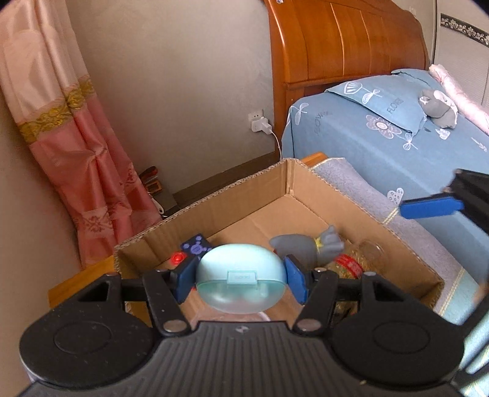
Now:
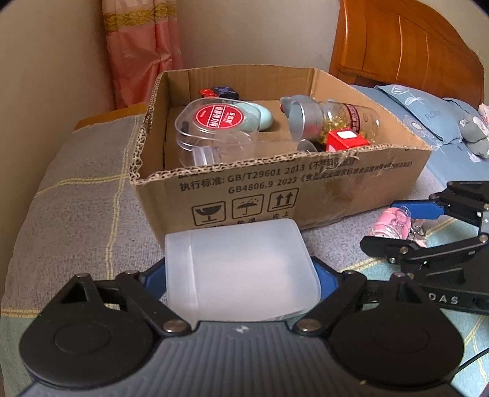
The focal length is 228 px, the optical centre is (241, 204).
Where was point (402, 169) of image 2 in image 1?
hidden
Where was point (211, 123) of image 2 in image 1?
hidden
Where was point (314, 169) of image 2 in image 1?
out of view
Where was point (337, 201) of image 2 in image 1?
hidden
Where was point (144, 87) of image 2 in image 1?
[90, 191]
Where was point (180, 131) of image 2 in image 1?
hidden
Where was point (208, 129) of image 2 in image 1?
hidden
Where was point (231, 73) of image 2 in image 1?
[194, 215]
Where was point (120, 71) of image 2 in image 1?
[58, 180]
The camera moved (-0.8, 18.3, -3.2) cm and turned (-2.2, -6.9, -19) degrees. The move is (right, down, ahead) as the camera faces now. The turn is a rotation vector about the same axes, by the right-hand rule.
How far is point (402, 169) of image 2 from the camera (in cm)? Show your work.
In image 1: hidden, so can't triangulate
Depth ≈ 16.0 cm
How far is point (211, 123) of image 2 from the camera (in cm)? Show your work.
In image 1: hidden, so can't triangulate
Depth ≈ 18.5 cm
